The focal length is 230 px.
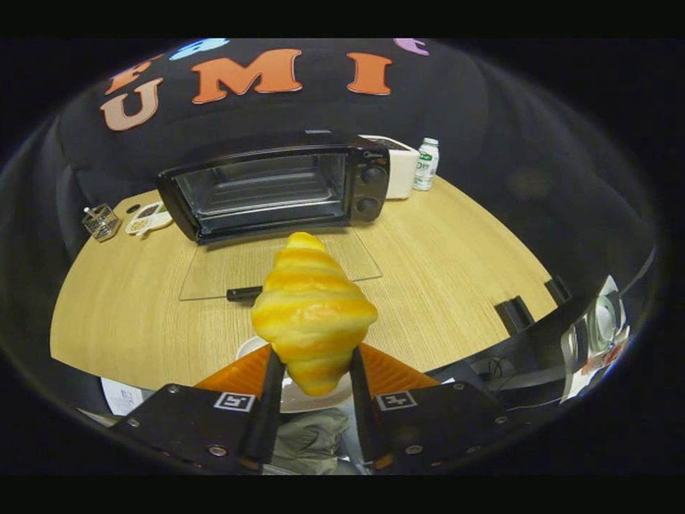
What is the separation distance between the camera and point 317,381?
0.11m

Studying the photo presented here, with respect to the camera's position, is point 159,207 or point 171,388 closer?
point 171,388

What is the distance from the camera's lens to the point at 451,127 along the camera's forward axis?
785 mm

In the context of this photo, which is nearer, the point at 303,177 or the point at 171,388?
the point at 171,388

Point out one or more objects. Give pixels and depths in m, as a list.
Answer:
- table (446,271): 0.382 m

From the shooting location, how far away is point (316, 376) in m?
0.11

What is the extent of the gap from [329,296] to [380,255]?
0.29 metres

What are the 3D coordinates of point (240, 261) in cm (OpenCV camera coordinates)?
(-17.5, 0.8, 37.4)

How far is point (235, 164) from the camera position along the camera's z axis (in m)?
0.29

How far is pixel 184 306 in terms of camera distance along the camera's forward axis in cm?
29.6

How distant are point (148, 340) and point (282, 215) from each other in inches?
13.17

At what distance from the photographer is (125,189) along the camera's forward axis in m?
0.70

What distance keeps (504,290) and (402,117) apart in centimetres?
82.1

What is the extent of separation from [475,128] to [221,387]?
123.3 centimetres

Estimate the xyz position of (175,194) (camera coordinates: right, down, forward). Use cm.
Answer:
(-26.2, -12.0, 29.0)

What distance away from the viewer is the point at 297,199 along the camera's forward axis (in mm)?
394

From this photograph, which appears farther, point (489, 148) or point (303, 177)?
point (489, 148)

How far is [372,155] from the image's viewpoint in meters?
0.32
